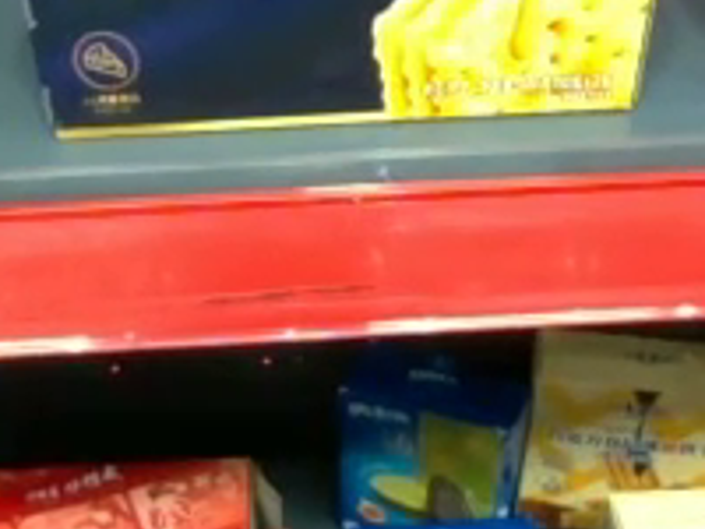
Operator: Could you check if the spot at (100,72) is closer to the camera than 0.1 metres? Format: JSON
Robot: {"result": false}
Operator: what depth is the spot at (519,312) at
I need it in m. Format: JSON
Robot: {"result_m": 0.288}
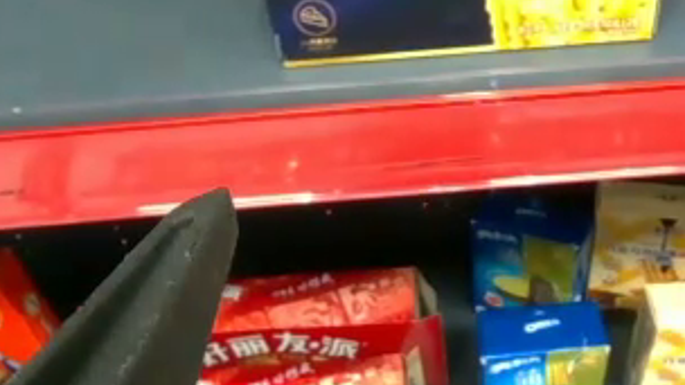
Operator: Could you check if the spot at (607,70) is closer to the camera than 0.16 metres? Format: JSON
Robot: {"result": false}
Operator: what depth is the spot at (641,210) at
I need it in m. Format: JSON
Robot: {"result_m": 0.519}
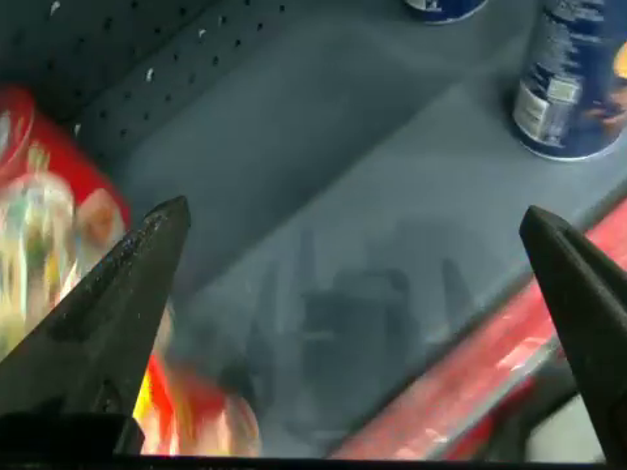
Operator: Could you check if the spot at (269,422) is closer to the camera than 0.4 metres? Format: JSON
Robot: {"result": true}
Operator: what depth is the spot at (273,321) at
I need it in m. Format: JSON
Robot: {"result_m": 0.265}
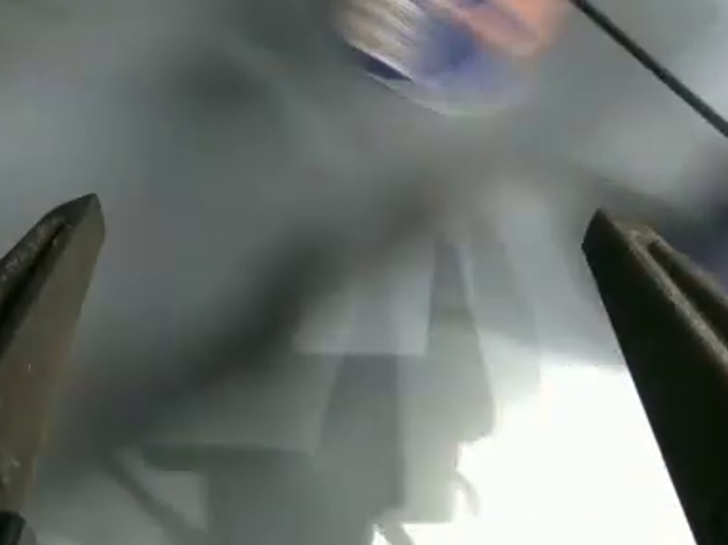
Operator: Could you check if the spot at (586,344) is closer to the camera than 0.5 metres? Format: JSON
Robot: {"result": true}
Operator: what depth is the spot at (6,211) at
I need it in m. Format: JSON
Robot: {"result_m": 0.206}
